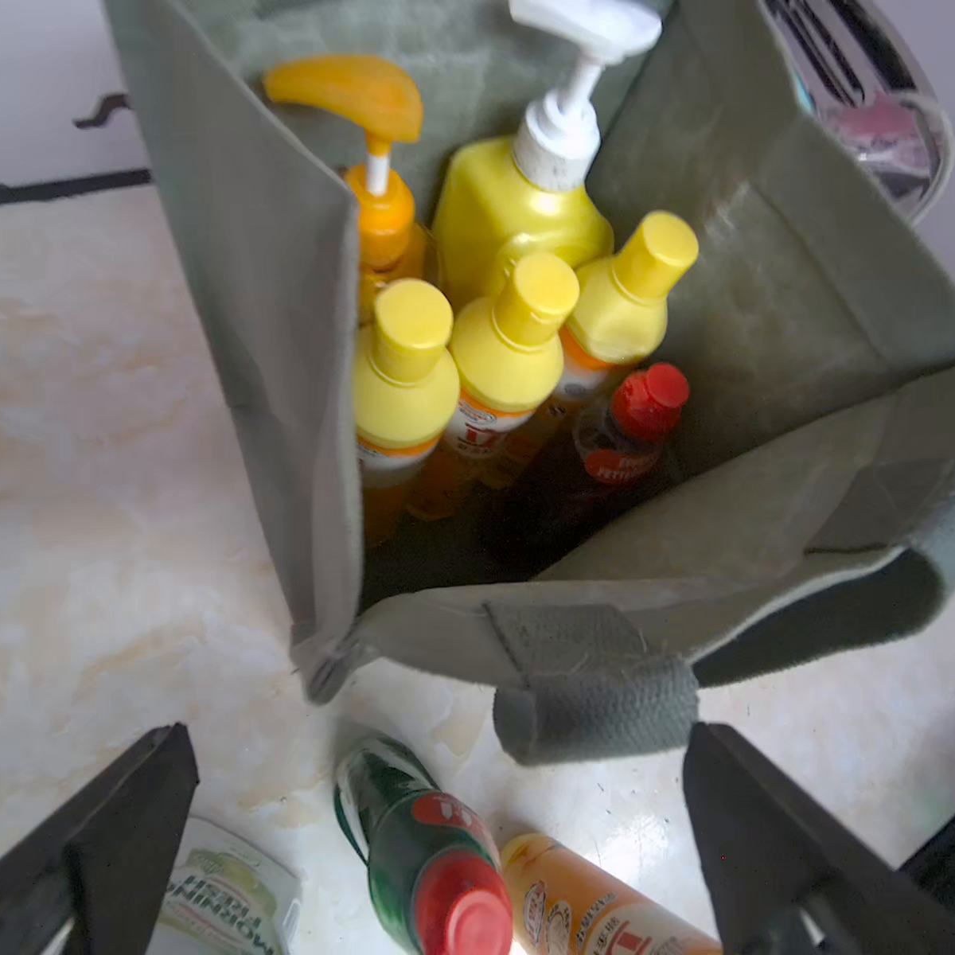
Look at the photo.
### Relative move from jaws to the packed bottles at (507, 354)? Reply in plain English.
Head 3.1 centimeters to the right, 2.3 centimeters up and 15.6 centimeters forward.

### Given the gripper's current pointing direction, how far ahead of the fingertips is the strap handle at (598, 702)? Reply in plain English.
The strap handle at (598, 702) is 2.6 centimeters ahead.

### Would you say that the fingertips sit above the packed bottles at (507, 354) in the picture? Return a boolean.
False.

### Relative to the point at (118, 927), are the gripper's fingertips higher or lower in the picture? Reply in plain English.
In the picture, the gripper's fingertips appear higher than the point at (118, 927).

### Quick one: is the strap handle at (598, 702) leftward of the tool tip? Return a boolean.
False

